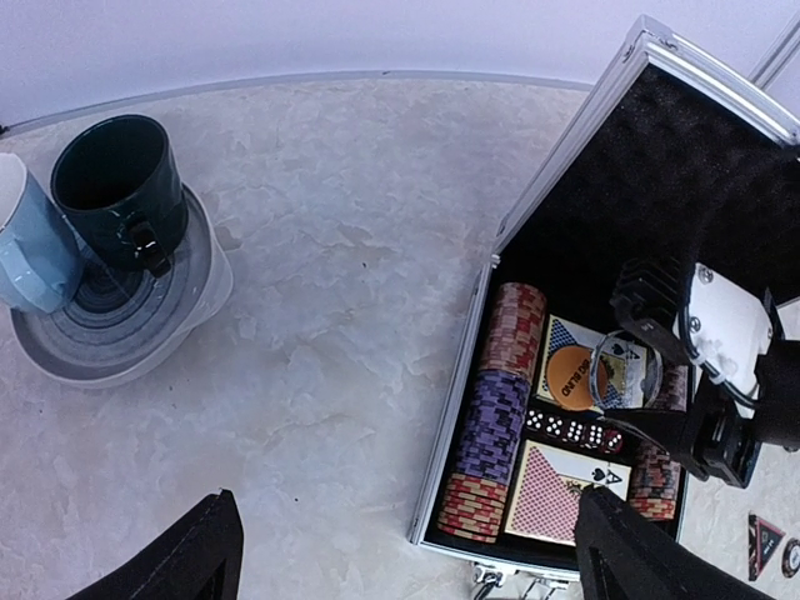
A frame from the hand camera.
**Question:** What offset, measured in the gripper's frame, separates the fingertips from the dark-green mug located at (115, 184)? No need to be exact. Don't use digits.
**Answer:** left two hundred twenty-two millimetres, up forty-three millimetres, forward two hundred thirty-five millimetres

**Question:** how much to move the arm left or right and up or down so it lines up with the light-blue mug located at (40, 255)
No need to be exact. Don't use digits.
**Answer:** left two hundred twenty-five millimetres, up twenty millimetres

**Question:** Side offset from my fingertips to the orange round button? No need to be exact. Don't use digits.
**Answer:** right one hundred twenty millimetres

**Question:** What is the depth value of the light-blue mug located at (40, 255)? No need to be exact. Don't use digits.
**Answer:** two hundred ten millimetres

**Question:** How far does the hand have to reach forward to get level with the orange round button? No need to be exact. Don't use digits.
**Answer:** one hundred eighty-eight millimetres

